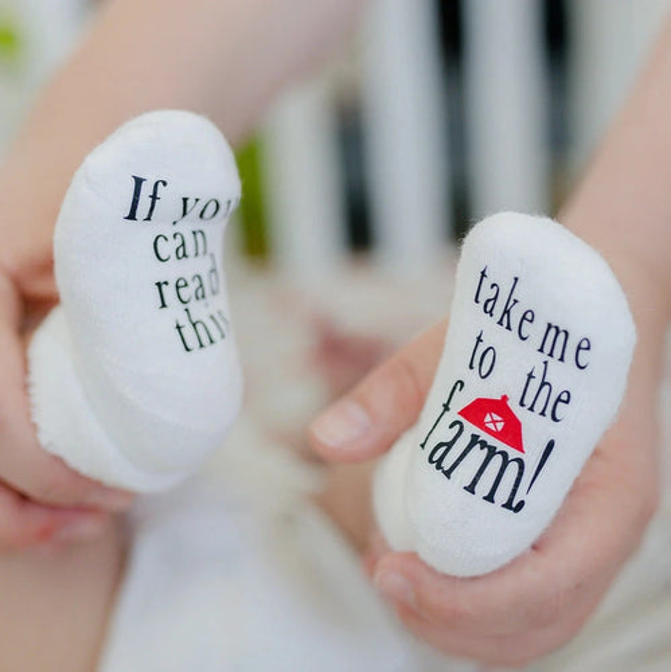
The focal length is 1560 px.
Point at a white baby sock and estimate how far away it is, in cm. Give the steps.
Pixel: (141, 307)
Edges: (120, 484), (166, 110)
Apparent size = sqrt((166 - 120)**2 + (484 - 110)**2) = 377 px
True size ~ 9.5 cm
Depth = focal length * true size / apparent size = 1560 * 9.5 / 377 = 39.3 cm
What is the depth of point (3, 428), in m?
0.41
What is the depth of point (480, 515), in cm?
35.6
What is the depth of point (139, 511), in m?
0.49
